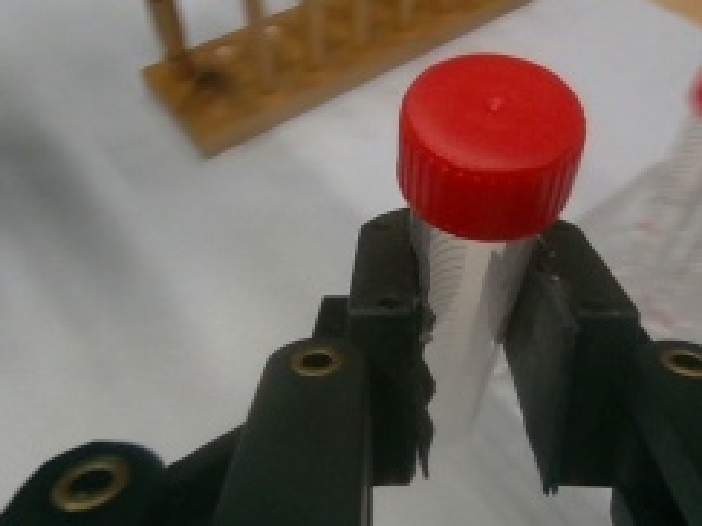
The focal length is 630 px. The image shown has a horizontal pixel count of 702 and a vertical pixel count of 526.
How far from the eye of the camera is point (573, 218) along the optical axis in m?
0.291

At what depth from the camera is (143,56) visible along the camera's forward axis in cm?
37.0

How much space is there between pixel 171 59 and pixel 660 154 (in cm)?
25.7

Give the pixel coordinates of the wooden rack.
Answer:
[319,10]

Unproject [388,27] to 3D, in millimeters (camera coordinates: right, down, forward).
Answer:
(22, -135, 353)

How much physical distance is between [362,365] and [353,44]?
30.2 cm

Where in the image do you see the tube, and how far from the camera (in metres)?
(478, 276), 0.080 metres

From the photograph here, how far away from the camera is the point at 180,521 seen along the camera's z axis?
0.217 feet

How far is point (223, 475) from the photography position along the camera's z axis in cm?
7.0

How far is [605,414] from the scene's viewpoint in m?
0.077

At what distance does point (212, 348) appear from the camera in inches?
10.25

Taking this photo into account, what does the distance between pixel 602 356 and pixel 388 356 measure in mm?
26

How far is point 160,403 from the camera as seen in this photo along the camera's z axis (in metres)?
0.248

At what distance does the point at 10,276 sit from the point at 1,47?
0.171m

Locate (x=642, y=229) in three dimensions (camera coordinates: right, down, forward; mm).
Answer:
(96, -11, 199)

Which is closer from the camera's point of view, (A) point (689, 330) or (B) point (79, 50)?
(A) point (689, 330)

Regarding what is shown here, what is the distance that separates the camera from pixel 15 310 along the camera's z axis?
273mm

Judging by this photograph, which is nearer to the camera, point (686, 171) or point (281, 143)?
point (686, 171)

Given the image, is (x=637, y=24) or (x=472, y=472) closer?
(x=472, y=472)
